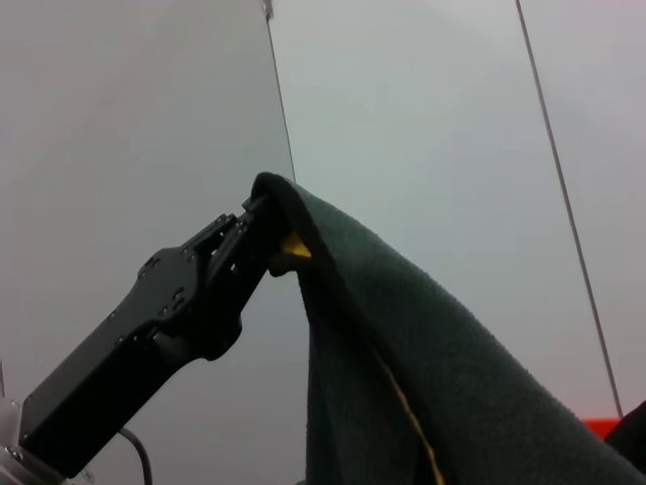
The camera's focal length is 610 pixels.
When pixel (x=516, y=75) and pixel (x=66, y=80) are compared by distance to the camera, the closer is pixel (x=516, y=75).
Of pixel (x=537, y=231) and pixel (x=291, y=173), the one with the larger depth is pixel (x=291, y=173).
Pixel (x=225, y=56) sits 857 mm from the camera.
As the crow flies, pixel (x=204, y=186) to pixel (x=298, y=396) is 304 mm.
